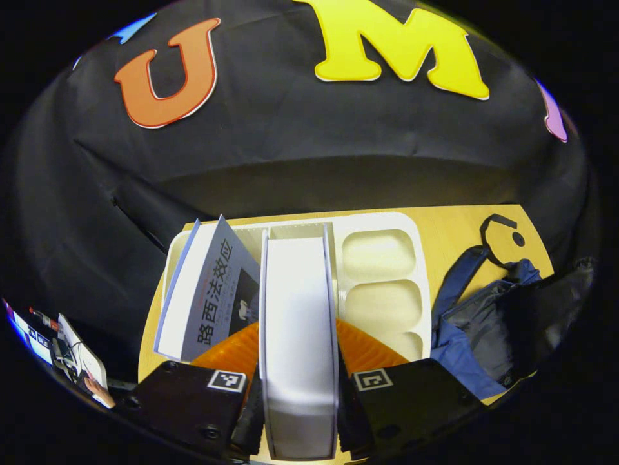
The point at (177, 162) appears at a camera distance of 380 mm.
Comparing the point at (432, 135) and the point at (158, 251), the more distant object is the point at (158, 251).
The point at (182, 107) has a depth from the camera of 274 mm.
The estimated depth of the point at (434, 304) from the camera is 306 mm.
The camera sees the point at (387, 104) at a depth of 276 mm.
